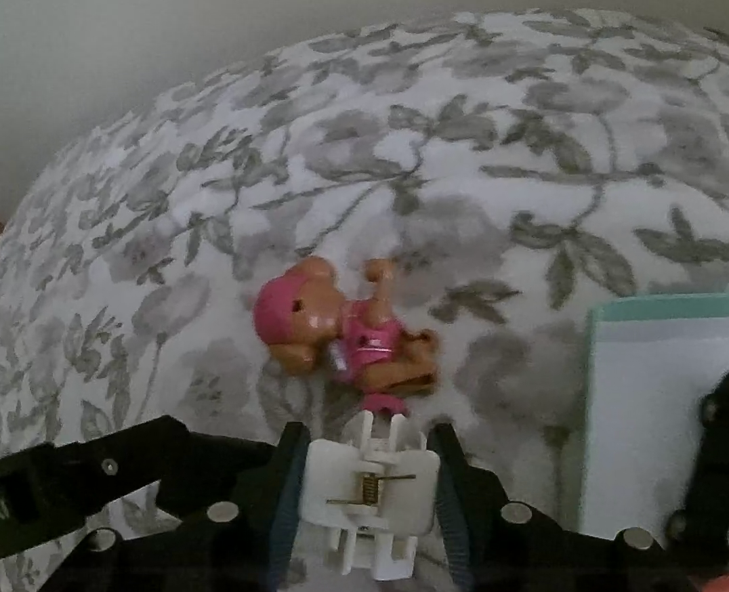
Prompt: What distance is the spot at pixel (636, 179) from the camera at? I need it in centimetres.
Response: Estimated at 16.6 centimetres.

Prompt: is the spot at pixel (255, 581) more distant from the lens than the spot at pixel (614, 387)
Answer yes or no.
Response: no

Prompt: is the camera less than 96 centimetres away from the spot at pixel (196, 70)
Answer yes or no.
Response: yes

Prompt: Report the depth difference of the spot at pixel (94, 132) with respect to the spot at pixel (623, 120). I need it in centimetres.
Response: Something like 35.8 centimetres.

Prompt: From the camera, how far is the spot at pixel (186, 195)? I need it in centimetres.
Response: The depth is 30.0 centimetres.

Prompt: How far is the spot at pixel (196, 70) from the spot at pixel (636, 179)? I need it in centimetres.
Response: Somewhere around 52.5 centimetres.

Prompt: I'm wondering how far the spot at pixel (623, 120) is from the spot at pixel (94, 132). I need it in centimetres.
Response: It's about 71.6 centimetres.

